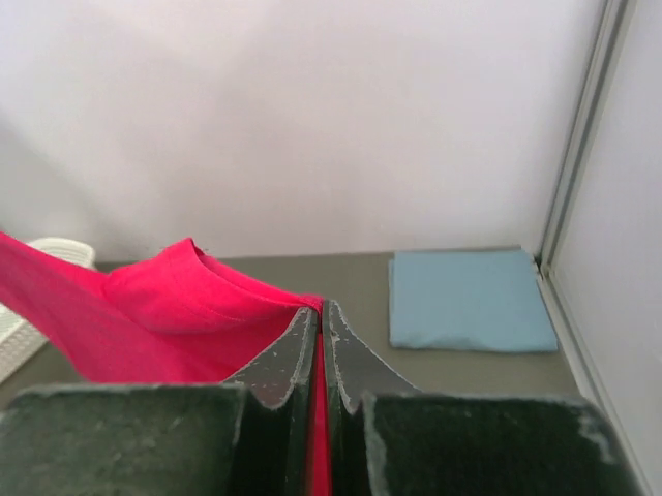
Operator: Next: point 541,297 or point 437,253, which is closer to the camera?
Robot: point 541,297
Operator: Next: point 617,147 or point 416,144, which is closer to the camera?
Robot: point 617,147
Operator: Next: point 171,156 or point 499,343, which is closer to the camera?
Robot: point 499,343
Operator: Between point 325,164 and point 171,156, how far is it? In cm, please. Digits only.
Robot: 29.5
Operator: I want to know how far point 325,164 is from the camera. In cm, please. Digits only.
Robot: 74.9
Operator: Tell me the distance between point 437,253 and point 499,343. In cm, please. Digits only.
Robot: 22.9
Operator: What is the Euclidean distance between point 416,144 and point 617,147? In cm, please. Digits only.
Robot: 29.4
